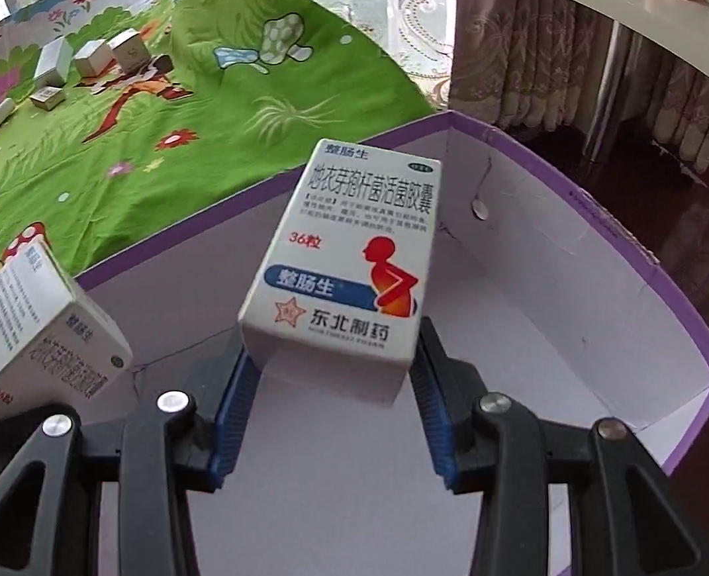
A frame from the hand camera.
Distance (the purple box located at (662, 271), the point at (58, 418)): 244 millimeters
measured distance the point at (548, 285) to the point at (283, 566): 250 millimeters
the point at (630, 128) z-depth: 1108 millimeters
